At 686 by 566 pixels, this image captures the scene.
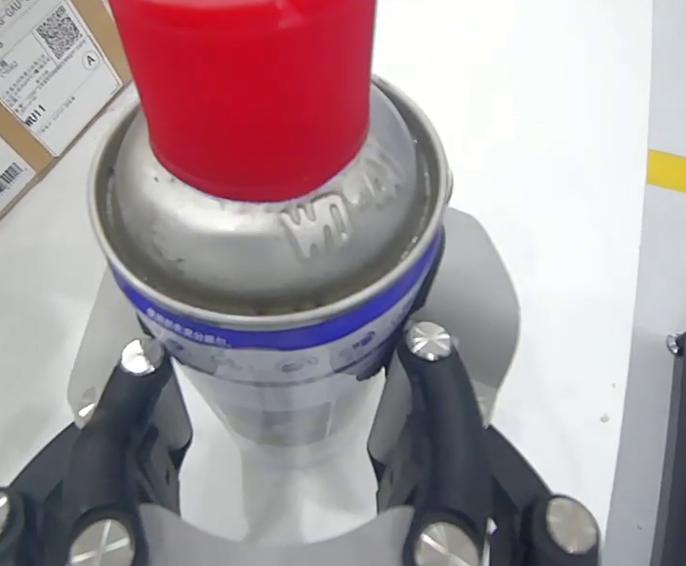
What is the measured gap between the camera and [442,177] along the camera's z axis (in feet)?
0.262

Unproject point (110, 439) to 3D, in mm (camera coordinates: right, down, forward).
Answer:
(-38, 26, 72)

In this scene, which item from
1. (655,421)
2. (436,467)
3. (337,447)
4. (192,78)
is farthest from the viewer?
(655,421)

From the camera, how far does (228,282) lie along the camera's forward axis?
0.069 metres

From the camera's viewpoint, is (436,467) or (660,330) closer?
(436,467)

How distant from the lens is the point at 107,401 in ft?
0.256

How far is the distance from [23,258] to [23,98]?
10.0 centimetres

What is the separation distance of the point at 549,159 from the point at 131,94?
289 mm

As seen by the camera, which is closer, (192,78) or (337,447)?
(192,78)

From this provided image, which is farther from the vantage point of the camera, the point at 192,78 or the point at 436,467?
the point at 436,467

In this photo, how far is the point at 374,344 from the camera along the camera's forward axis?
9.2cm

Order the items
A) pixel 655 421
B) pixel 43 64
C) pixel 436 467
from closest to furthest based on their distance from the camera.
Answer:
pixel 436 467, pixel 43 64, pixel 655 421

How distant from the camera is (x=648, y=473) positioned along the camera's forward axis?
0.786 m

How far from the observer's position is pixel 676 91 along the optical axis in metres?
1.093

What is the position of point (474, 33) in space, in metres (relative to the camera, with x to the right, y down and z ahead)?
(0.089, -0.172, 0.309)

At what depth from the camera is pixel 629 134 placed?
26.8cm

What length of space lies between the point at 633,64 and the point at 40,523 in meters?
0.366

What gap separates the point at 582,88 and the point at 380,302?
0.913ft

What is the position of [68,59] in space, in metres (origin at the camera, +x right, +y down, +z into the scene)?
(-0.179, -0.144, 0.263)

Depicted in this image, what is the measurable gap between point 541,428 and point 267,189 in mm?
192

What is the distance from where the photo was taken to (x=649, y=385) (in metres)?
0.838

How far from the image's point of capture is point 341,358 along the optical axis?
87mm

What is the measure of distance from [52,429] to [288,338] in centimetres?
21.6
